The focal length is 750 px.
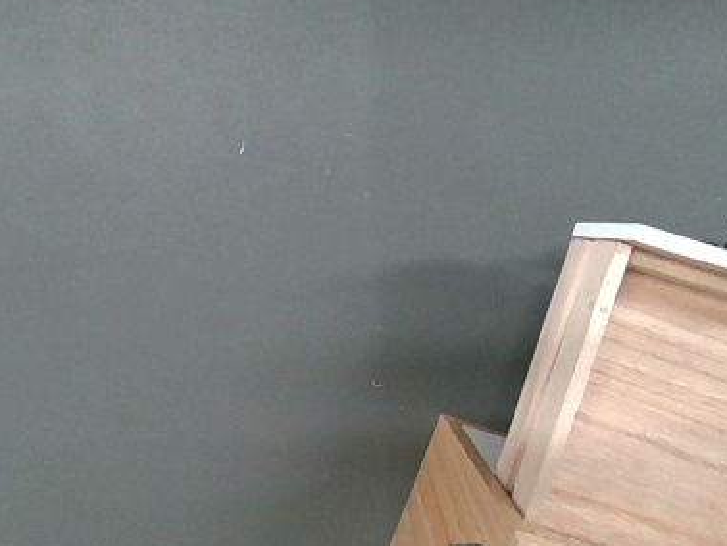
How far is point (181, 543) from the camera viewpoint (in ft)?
1.92

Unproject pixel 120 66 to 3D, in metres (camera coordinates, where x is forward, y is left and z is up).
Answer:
(0.531, 0.176, 0.149)

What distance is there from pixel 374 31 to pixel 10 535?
0.49m

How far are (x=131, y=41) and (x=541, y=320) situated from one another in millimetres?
368

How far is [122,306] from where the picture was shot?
0.55m

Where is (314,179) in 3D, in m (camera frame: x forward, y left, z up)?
(0.555, 0.037, 0.068)

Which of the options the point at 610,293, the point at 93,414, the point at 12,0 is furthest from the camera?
the point at 93,414

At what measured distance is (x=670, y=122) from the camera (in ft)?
1.88

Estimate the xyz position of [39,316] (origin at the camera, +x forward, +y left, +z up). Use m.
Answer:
(0.550, 0.250, -0.033)

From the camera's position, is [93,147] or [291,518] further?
[291,518]

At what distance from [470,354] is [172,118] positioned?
287 mm

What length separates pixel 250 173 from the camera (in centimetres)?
55.0

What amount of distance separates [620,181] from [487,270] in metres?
0.12

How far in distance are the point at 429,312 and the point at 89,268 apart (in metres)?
0.26

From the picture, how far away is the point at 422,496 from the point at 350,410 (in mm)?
84

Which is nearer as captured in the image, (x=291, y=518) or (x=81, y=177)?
(x=81, y=177)

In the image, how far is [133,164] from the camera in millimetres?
541

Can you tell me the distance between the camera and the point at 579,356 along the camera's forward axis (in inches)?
16.20

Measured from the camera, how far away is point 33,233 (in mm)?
541

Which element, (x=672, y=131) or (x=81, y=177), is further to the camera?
(x=672, y=131)

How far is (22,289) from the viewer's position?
54.6 centimetres

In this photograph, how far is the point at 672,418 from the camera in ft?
1.54

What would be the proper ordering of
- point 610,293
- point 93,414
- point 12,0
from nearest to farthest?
point 610,293 → point 12,0 → point 93,414
